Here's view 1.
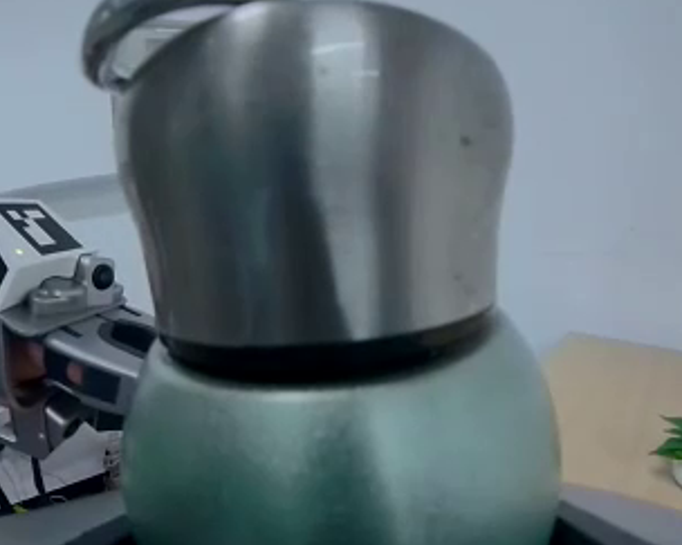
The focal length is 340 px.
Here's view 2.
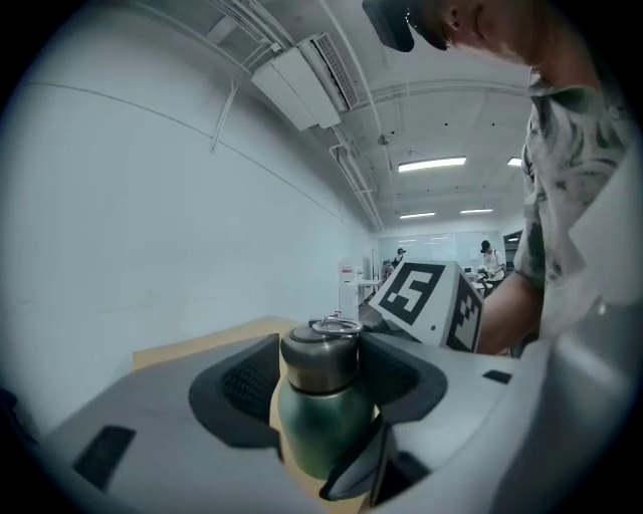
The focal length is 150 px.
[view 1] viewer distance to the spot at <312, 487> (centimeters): 7
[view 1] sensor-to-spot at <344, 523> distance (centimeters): 7
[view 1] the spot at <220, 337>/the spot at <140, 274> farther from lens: spot at <140, 274>
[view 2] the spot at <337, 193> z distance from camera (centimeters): 323
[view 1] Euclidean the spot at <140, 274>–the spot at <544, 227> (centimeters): 175
